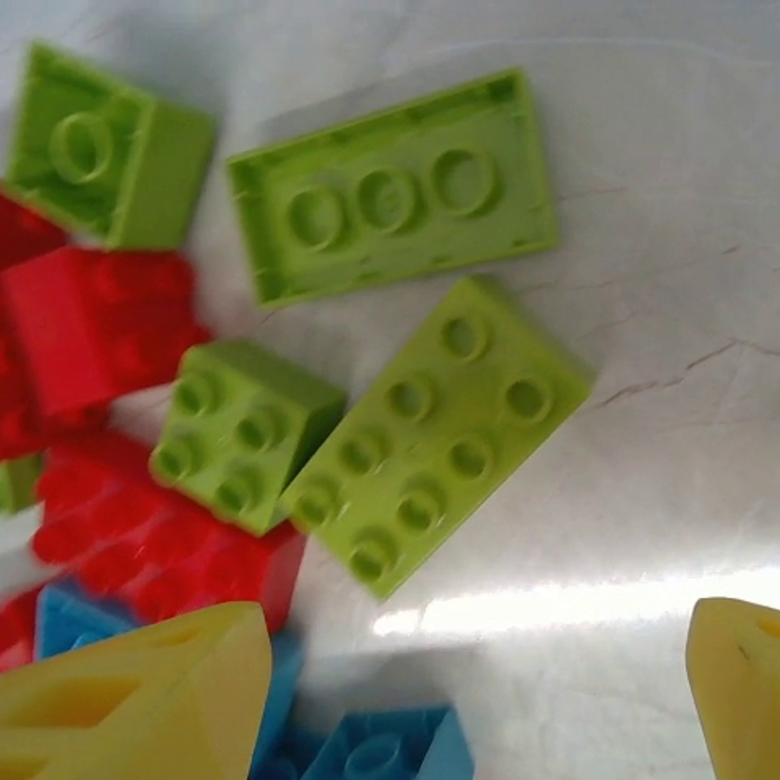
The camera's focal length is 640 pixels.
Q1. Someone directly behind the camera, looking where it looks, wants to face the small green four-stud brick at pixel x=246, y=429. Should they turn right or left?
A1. left

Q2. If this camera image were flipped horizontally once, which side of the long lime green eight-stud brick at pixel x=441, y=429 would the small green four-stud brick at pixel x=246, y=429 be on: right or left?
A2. right

